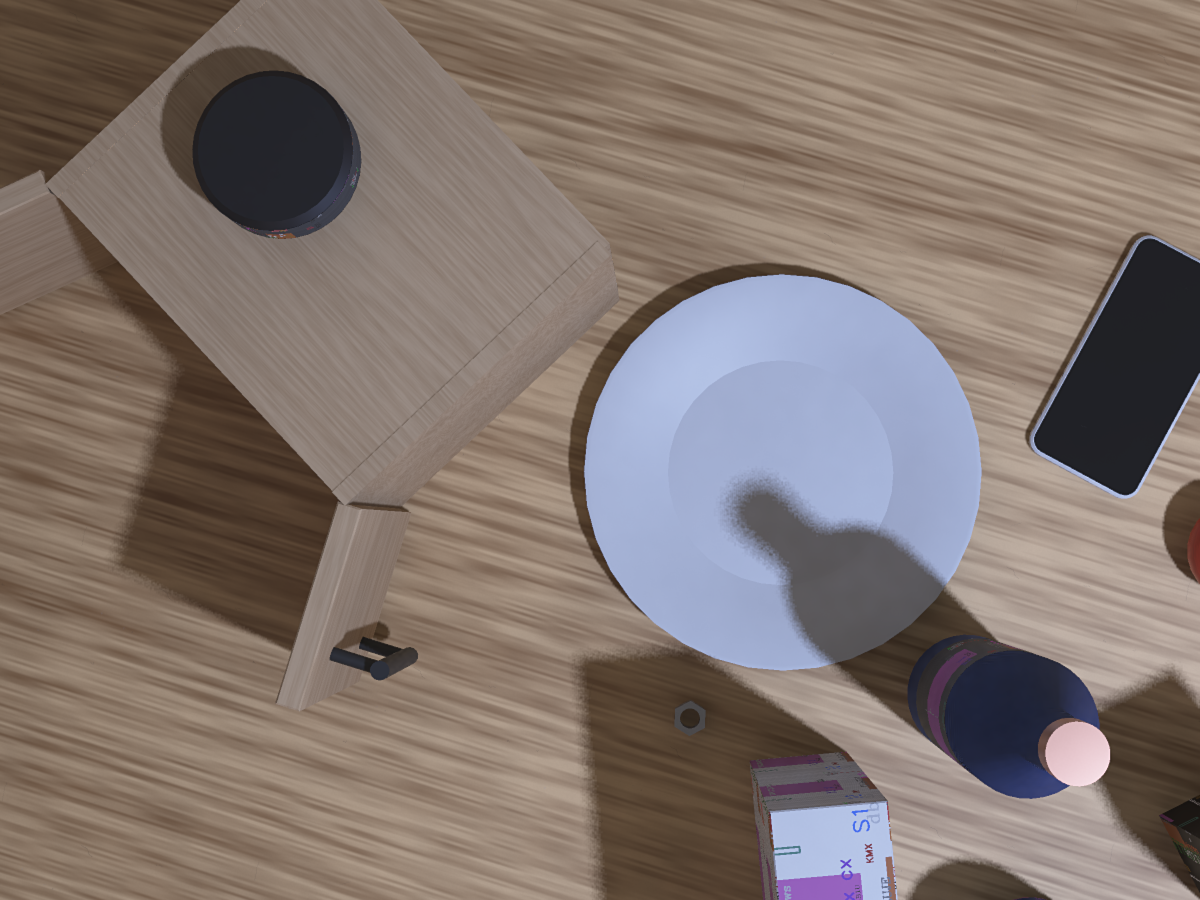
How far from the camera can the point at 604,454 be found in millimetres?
1129

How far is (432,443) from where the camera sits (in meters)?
1.022

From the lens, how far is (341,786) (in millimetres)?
1143

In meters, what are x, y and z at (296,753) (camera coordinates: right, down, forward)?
(-0.195, 0.195, 1.145)

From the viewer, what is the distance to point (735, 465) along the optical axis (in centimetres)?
113.9

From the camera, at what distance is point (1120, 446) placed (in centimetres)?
112.7

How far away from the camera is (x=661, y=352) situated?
1.132 m

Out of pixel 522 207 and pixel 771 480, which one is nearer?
pixel 522 207

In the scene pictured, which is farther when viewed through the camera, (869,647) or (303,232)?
(869,647)

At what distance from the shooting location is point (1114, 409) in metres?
1.128

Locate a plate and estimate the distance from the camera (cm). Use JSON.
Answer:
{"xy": [782, 472], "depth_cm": 113.8}

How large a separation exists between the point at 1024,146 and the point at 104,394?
0.617 metres

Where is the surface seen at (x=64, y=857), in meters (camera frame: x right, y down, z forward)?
(-0.345, 0.262, 1.147)

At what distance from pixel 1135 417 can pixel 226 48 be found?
59.9 cm

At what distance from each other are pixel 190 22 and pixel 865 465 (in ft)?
1.728

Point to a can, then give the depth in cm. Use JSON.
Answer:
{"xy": [276, 154], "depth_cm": 93.2}

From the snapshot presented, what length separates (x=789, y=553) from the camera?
113.5 centimetres

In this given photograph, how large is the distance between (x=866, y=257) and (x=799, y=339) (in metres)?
0.070
